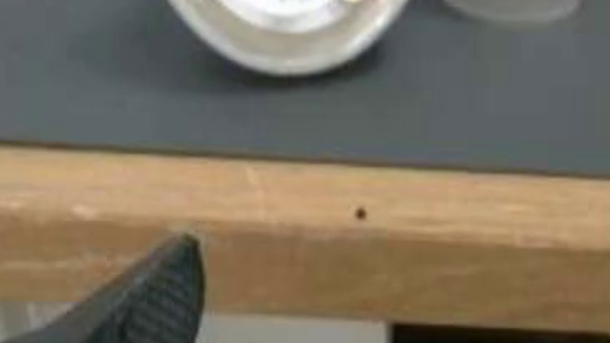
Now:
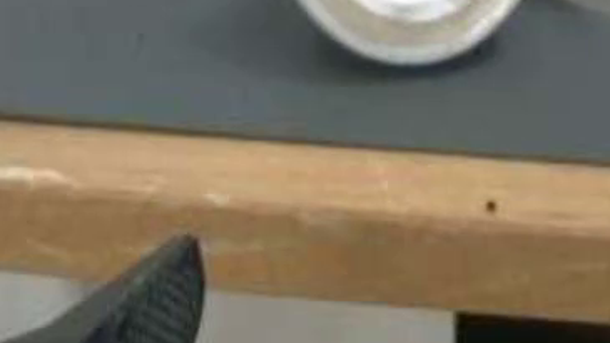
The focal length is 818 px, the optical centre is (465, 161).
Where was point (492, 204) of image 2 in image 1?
[362, 212]
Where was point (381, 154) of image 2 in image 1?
[256, 165]
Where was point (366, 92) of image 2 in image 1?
[247, 103]
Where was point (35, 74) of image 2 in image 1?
out of view
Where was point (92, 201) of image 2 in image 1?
out of view
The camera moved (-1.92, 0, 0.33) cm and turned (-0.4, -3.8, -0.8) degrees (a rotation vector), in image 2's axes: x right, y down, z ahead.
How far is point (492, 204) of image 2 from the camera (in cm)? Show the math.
Match in image 1: (362, 212)
Lens distortion: small, but non-square pixels can throw off triangulation
Depth: about 20.6 cm
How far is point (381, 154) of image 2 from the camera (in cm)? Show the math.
Match in image 1: (256, 165)
Lens distortion: small
With the camera's turn undone = (256, 165) rotated by (0.4, 3.8, 0.8) degrees = (313, 157)
Disparity in x = 313 - 381 = -68 px
Pixels from centre = 313 - 465 = -152 px
Depth = (focal length * move right - pixels from centre * move ahead) / disparity = (818 * (-1.92) - (-152) * 0.33) / (-68) = (-1570.56 - (-50.16)) / (-68) = -1520.4 / (-68) = 22.4 cm
